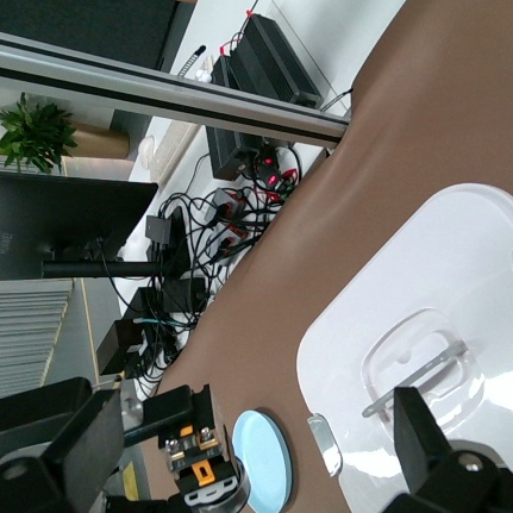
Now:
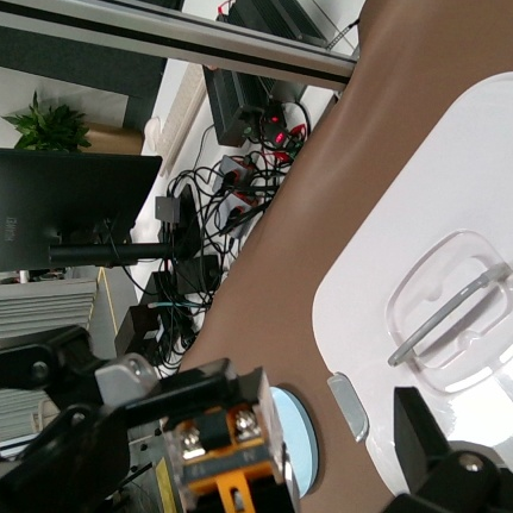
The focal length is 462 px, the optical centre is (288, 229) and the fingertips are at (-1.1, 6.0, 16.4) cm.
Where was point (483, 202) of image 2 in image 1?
[448, 288]
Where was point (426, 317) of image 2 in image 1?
[398, 378]
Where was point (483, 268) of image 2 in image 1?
[445, 343]
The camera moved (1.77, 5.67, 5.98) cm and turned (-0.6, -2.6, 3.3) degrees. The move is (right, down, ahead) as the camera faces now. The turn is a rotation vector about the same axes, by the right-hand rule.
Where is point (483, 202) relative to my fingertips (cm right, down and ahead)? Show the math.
Match in image 1: (448, 288)
Lens distortion: small
Corrected for the turn = (448, 288) rotated by (0.6, 2.6, -3.3) degrees = (475, 274)
Parallax in y = 274 - 202 = 72 px
Pixels from centre = 274 - 229 = 45 px
Depth = (focal length * move down - pixels from centre * move ahead) / parallax = (462 * 5.67 - 45 * 5.98) / 72 = (2619.54 - 269.1) / 72 = 2350.44 / 72 = 32.6 cm
Right of the camera = (x - centre x) * depth / focal length = (483 - 288) * 32.6 / 462 = 13.8 cm
Down from the camera = (y - centre y) * depth / focal length = (202 - 229) * 32.6 / 462 = -1.9 cm
From the fingertips = (right, down, depth) - fingertips = (13.8, -1.9, 32.6) - (-1.1, 6.0, 16.4) = (14.9, -7.9, 16.2) cm
If I closed now, would that point be between the fingertips? no
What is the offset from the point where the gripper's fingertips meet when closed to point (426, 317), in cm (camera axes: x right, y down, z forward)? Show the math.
Match in image 1: (398, 378)
Lens distortion: small
Corrected for the turn = (398, 378) rotated by (0.6, 2.6, -3.3) degrees = (428, 367)
Parallax in y = 367 - 317 = 50 px
Pixels from centre = 367 - 229 = 138 px
Depth = (focal length * move down - pixels from centre * move ahead) / parallax = (462 * 5.67 - 138 * 5.98) / 50 = (2619.54 - 825.24) / 50 = 1794.3 / 50 = 35.9 cm
Right of the camera = (x - centre x) * depth / focal length = (426 - 288) * 35.9 / 462 = 10.7 cm
Down from the camera = (y - centre y) * depth / focal length = (317 - 229) * 35.9 / 462 = 6.8 cm
From the fingertips = (right, down, depth) - fingertips = (10.7, 6.8, 35.9) - (-1.1, 6.0, 16.4) = (11.8, 0.8, 19.5) cm
If I closed now, would that point be between the fingertips? no
